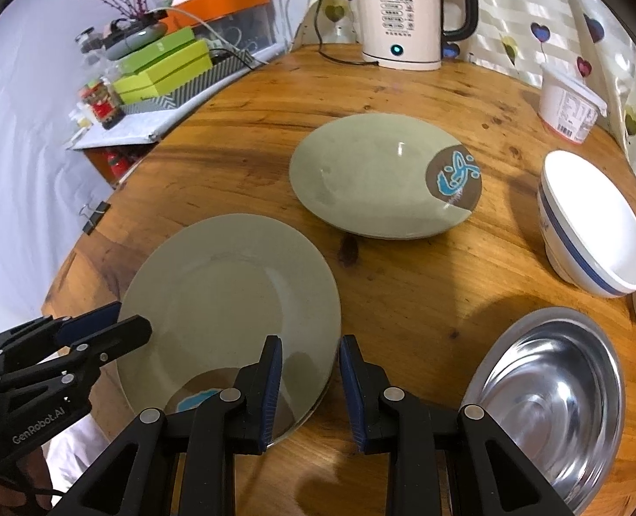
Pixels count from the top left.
Relative to the camera, is the surface at column 457, row 249 farther off than the surface at column 335, row 475? Yes or no?

yes

Relative to the camera, is the surface at column 179, row 391 farther off than the surface at column 271, row 70? Yes or no?

no

Relative to the camera, is the surface at column 527, row 365 farther off than the surface at column 439, row 161? Yes or no?

no

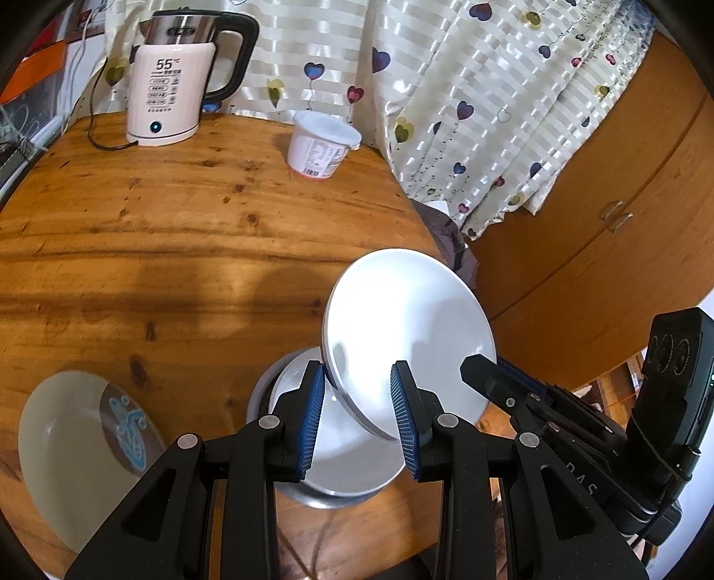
Relative to the camera, is the surface at column 181, row 133 farther off than the surface at column 297, row 420? Yes or no?

yes

Relative to the camera, is the surface at column 310, row 228 farther off than the surface at column 505, row 376? Yes or no?

yes

Relative to the camera, is the surface at column 379, row 525 farther off than the surface at column 554, row 362? Yes or no?

no

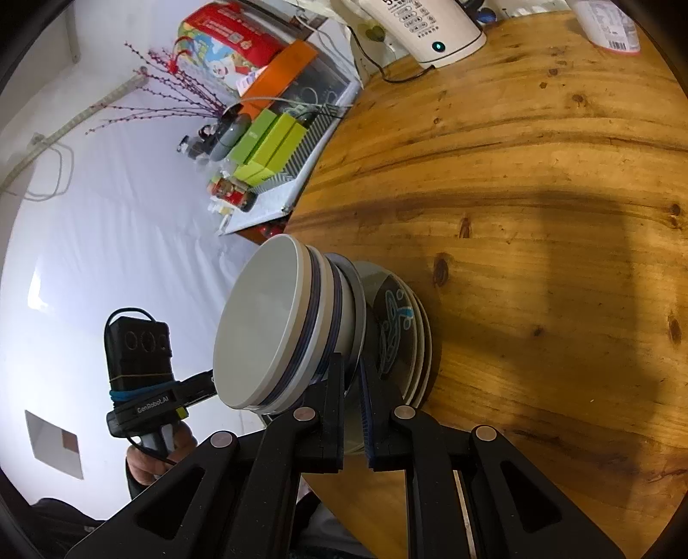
Relative to the camera, is the surface at column 180, row 291 farther off than the surface at column 274, row 426? Yes or no?

yes

Relative to the camera, is the surface at column 332, row 470 farther off than the surface at column 488, row 370? Yes or no?

no

Relative to the camera, is the surface at column 477, row 246 farther off than the surface at column 554, row 384? Yes or no?

yes

